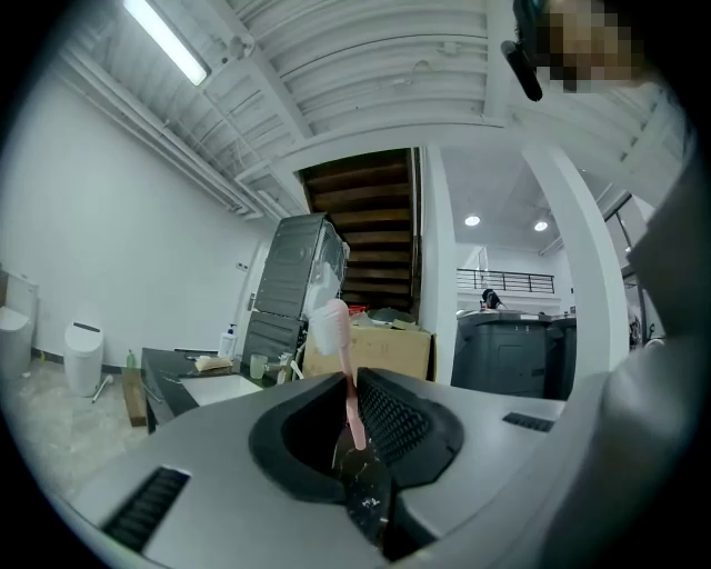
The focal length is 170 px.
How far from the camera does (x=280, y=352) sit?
1.005m

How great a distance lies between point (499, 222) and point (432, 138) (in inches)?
201.43

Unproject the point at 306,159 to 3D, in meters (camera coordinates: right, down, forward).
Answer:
(-0.500, -1.246, 1.397)

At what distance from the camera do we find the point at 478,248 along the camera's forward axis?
19.794ft

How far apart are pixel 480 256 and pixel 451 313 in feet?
23.322

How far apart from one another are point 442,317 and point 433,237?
0.559 meters

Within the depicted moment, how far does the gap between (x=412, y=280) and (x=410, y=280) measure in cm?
10.6

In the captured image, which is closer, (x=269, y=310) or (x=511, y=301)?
(x=269, y=310)

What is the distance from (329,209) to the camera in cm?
195.2

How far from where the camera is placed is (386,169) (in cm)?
143.9

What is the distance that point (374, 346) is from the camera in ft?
2.030

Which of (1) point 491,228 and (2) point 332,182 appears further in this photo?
(1) point 491,228

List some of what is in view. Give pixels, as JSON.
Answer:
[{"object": "pink toothbrush", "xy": [354, 420]}]

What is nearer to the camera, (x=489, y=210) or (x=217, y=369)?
(x=217, y=369)

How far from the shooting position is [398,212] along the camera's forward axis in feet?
5.690

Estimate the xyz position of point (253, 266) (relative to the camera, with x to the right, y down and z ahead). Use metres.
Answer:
(-1.748, -0.321, 2.589)

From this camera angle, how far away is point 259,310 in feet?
3.812

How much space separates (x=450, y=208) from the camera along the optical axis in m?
0.887
